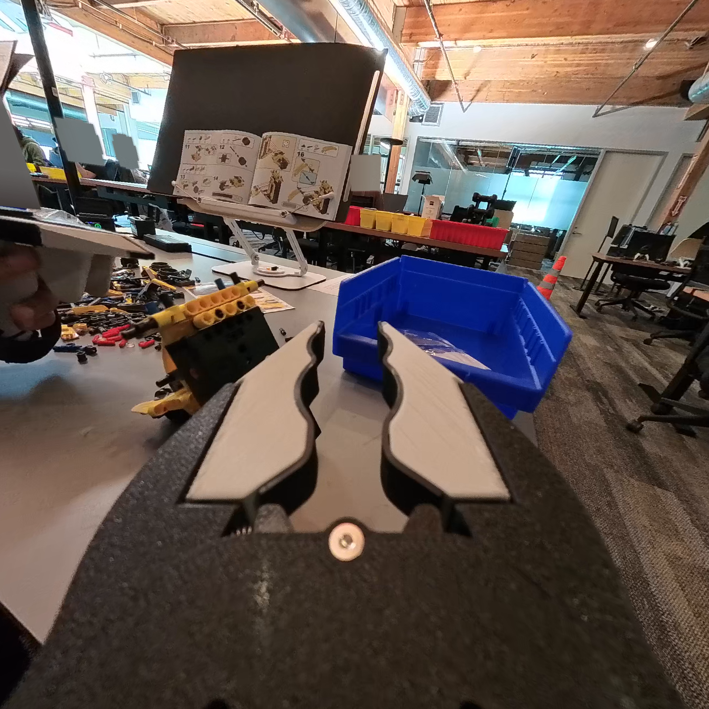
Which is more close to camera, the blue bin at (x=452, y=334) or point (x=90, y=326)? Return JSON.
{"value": "point (x=90, y=326)"}
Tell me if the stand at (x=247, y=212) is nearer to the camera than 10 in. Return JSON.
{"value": false}
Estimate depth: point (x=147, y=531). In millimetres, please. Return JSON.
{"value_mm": 57}
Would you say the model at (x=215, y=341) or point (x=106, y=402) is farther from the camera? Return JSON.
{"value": "point (x=106, y=402)"}
